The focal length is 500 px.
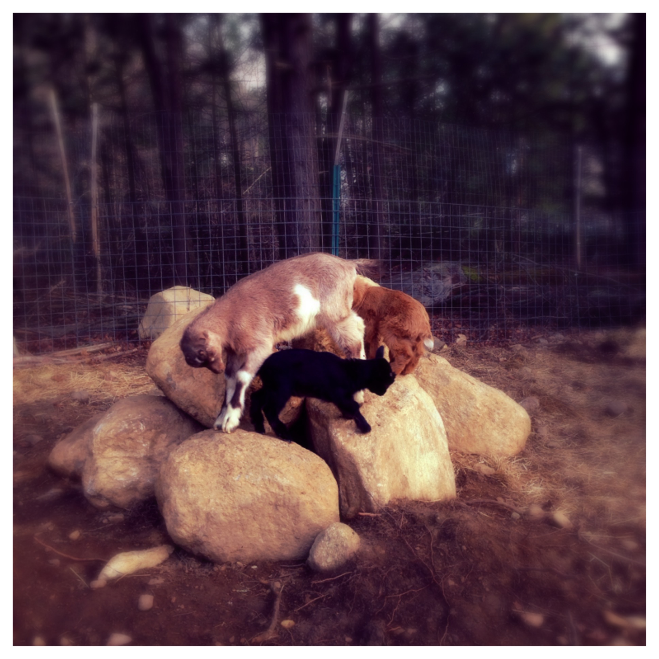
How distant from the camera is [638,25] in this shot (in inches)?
114

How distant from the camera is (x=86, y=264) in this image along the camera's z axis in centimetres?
691

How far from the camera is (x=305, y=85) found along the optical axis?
6.30 metres

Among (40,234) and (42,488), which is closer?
(42,488)

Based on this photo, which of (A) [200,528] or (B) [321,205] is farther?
(B) [321,205]

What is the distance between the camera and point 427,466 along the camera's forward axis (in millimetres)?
3383

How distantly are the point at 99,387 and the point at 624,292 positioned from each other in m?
5.80

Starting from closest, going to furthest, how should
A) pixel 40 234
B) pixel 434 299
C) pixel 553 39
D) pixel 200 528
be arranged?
1. pixel 200 528
2. pixel 553 39
3. pixel 40 234
4. pixel 434 299

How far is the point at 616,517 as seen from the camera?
116 inches

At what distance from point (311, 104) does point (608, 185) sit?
3627mm

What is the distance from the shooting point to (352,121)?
6.90 m

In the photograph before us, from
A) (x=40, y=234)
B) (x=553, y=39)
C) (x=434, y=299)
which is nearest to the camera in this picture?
(x=553, y=39)

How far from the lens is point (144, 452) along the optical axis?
11.7 feet

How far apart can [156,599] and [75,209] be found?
19.3ft

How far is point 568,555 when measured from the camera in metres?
2.69

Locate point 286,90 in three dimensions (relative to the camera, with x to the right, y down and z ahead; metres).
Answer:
(-0.55, -3.03, 6.37)

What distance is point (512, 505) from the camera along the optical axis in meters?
3.34

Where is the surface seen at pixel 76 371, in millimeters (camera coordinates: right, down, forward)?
(-3025, 503, 6031)

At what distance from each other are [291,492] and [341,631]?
80 cm

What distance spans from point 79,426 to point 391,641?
312 centimetres

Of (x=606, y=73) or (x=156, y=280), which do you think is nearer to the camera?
(x=606, y=73)

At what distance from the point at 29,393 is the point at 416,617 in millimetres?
3890

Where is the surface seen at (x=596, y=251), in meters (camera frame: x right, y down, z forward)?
(3.55, -1.04, 6.69)
